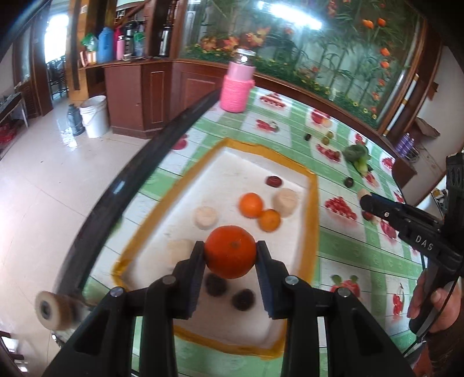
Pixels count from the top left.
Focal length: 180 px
the depth move for the orange located at column 229, row 246 to reach the pink knitted bottle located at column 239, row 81, relative to the camera, is farther
Vertical direction of the orange located at column 229, row 246 from the pink knitted bottle in the frame: down
